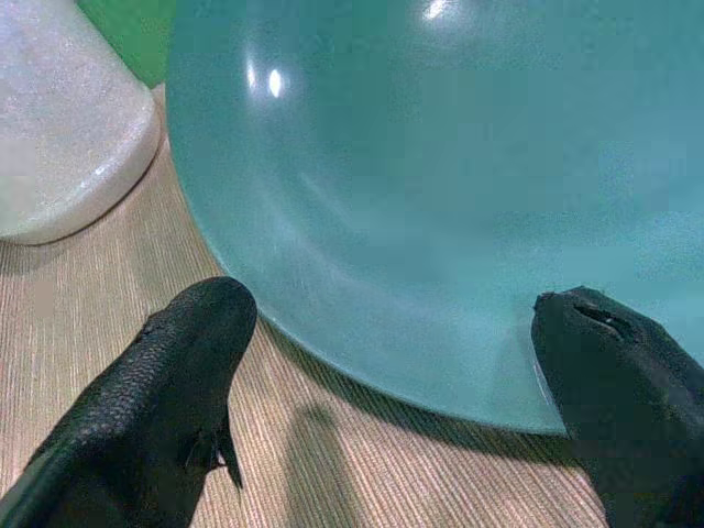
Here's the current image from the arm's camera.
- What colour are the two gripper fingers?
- The gripper fingers are black.
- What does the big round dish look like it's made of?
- Glossy plastic or glazed ceramic
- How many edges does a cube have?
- Twelve edges
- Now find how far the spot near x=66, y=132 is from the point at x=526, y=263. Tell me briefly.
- Roughly 0.19m.
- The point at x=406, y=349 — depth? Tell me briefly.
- Looks like 0.11m.
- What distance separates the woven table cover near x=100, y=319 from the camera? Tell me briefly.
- About 0.18m from the camera.
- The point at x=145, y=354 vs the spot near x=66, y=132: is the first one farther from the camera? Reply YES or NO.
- NO.
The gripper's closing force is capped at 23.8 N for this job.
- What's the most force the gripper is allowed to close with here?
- 23.8 N
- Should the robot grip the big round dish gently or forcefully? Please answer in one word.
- Gently
